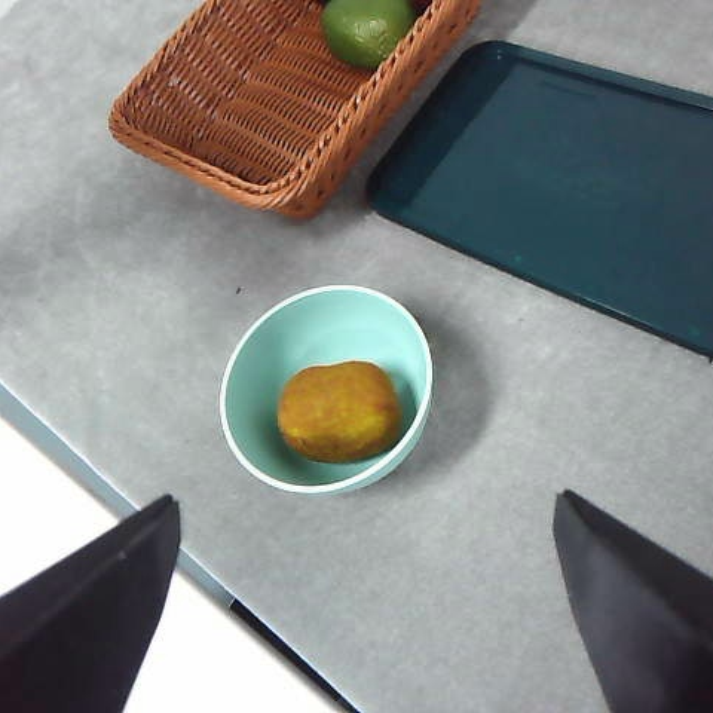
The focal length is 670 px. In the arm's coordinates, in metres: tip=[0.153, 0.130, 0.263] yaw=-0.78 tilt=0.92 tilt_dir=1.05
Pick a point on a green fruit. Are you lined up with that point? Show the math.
Green fruit: at (369, 24)
Where the gripper would land if lowered straight down: (524, 650)
Gap right in the image: about -0.057 m
Gap up in the image: about 0.392 m
Image right, in the arm's axes = (cos(yaw), sin(yaw)) = (cos(-0.78), sin(-0.78)) = (0.711, -0.703)
Image up, in the arm's axes = (-sin(yaw), cos(yaw)) = (0.703, 0.711)
Move = gap right * image right + gap up * image up = -0.057 * (0.711, -0.703) + 0.392 * (0.703, 0.711) = (0.235, 0.319) m
Target = tip + move = (0.153, 0.130) + (0.235, 0.319) = (0.388, 0.449) m
Length of the move = sqrt(0.235^2 + 0.319^2) = 0.396 m
Lined up (within 0.02 m)? 0.396 >= 0.02, so no
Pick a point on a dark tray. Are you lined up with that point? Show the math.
Dark tray: at (608, 184)
Where the gripper would land if lowered straight down: (524, 650)
Gap right in the image: about 0.080 m
Gap up in the image: about 0.265 m
Image right, in the arm's axes = (cos(yaw), sin(yaw)) = (cos(-0.78), sin(-0.78)) = (0.711, -0.703)
Image up, in the arm's axes = (-sin(yaw), cos(yaw)) = (0.703, 0.711)
Move = gap right * image right + gap up * image up = 0.080 * (0.711, -0.703) + 0.265 * (0.703, 0.711) = (0.243, 0.132) m
Target = tip + move = (0.153, 0.130) + (0.243, 0.132) = (0.396, 0.262) m
Length of the move = sqrt(0.243^2 + 0.132^2) = 0.277 m
Lined up (within 0.02 m)? 0.277 >= 0.02, so no
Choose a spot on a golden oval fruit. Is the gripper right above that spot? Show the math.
Golden oval fruit: at (337, 412)
Where the gripper would land if lowered straight down: (524, 650)
Gap right in the image: about -0.081 m
Gap up in the image: about 0.113 m
Image right, in the arm's axes = (cos(yaw), sin(yaw)) = (cos(-0.78), sin(-0.78)) = (0.711, -0.703)
Image up, in the arm's axes = (-sin(yaw), cos(yaw)) = (0.703, 0.711)
Move = gap right * image right + gap up * image up = -0.081 * (0.711, -0.703) + 0.113 * (0.703, 0.711) = (0.022, 0.137) m
Target = tip + move = (0.153, 0.130) + (0.022, 0.137) = (0.175, 0.267) m
Length of the move = sqrt(0.022^2 + 0.137^2) = 0.139 m
Lined up (within 0.02 m)? 0.139 >= 0.02, so no
